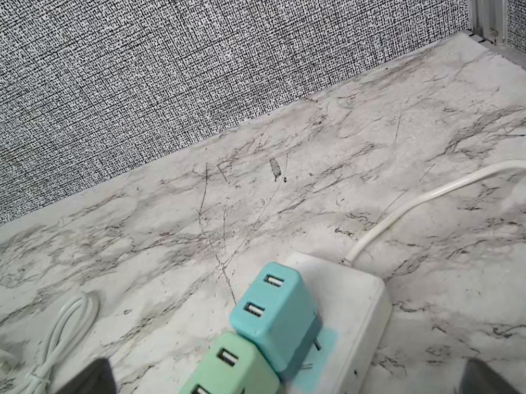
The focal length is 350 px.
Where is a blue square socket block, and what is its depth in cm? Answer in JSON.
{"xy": [275, 315], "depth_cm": 17.8}
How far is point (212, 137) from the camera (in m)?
0.561
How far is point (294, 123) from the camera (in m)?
0.493
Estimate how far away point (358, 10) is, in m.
0.516
